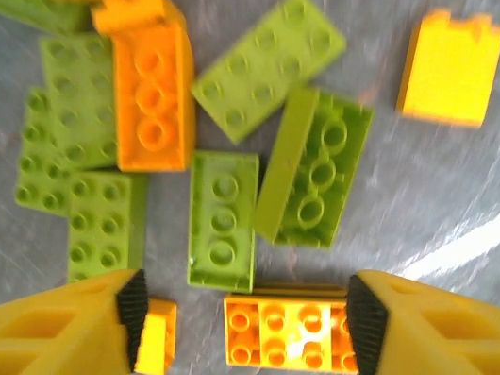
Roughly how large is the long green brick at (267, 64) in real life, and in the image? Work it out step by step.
Actual span ≈ 6.3 cm
Edge pixels: (211, 115), (323, 15)
Span in the image = sqrt((323 - 211)^2 + (115 - 15)^2) = 150 px
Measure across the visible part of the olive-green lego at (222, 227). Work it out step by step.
Actual span ≈ 6.4 cm
Edge pixels: (219, 288), (226, 153)
Span in the image = sqrt((226 - 219)^2 + (288 - 153)^2) = 135 px
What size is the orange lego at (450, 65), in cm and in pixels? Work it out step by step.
Actual span ≈ 4.1 cm
Edge pixels: (439, 121), (461, 20)
Span in the image = sqrt((461 - 439)^2 + (121 - 20)^2) = 103 px
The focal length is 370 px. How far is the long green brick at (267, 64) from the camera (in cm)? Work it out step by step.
Depth = focal length * actual span / span in the image = 370 * 6.3 / 150 = 15.5 cm
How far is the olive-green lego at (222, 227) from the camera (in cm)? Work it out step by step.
Depth = focal length * actual span / span in the image = 370 * 6.4 / 135 = 17.5 cm
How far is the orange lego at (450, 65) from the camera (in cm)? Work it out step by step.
Depth = focal length * actual span / span in the image = 370 * 4.1 / 103 = 14.7 cm
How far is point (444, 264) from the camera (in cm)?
16.9
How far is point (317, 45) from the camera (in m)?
0.15
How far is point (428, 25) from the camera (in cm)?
15.0
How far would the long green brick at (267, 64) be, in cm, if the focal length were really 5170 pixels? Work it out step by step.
Depth = focal length * actual span / span in the image = 5170 * 6.3 / 150 = 217.1 cm
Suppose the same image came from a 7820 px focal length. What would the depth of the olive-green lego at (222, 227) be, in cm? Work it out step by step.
Depth = focal length * actual span / span in the image = 7820 * 6.4 / 135 = 370.7 cm
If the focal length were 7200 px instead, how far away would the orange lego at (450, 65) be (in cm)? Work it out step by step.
Depth = focal length * actual span / span in the image = 7200 * 4.1 / 103 = 286.6 cm
